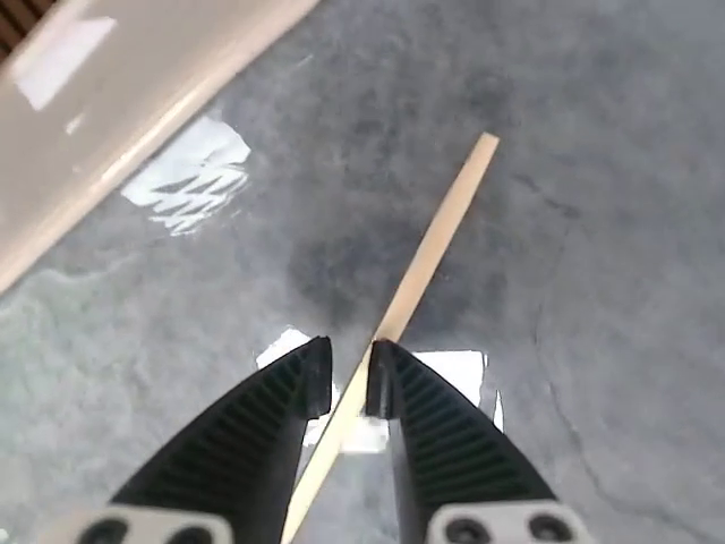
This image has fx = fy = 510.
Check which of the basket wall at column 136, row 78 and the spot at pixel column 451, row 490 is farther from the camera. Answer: Farther: the basket wall at column 136, row 78
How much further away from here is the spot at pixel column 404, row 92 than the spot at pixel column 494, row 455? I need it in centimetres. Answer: Depth difference is 2.6 cm.
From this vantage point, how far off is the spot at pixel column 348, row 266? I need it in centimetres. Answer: It's about 12.7 cm away.
